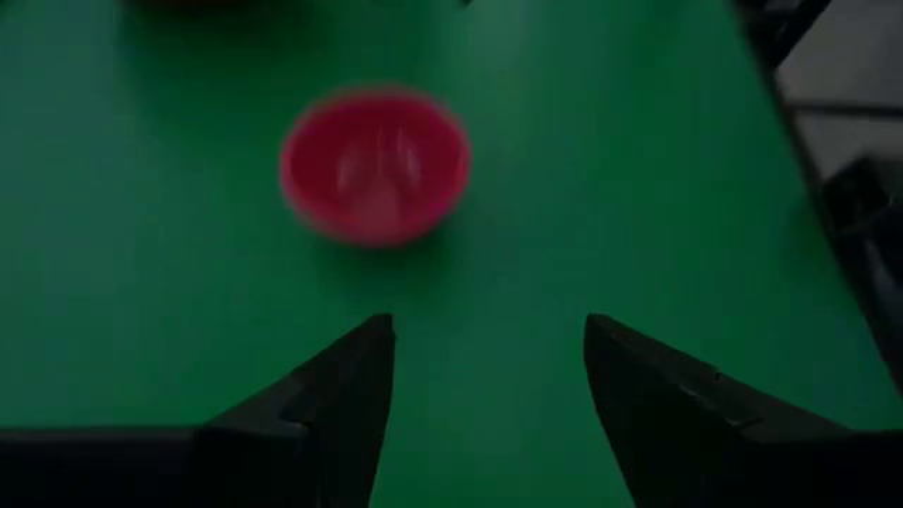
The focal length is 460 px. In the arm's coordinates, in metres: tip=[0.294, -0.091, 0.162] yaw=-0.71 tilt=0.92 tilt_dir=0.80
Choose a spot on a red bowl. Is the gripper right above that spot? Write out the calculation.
Red bowl: pixel (374, 164)
Where the gripper would land: (451, 459)
Gap right in the image ~ -0.059 m
Gap up in the image ~ 0.199 m
Image right, in the arm's axes = (cos(yaw), sin(yaw)) = (cos(-0.71), sin(-0.71)) = (0.758, -0.652)
Image up, in the arm's axes = (-sin(yaw), cos(yaw)) = (0.652, 0.758)
Move = gap right * image right + gap up * image up = -0.059 * (0.758, -0.652) + 0.199 * (0.652, 0.758) = (0.085, 0.189) m
Goal = tip + move = (0.294, -0.091) + (0.085, 0.189) = (0.379, 0.098) m
Distance to move = sqrt(0.085**2 + 0.189**2) = 0.207 m
Lined up (within 0.02 m)? 0.207 >= 0.02, so no
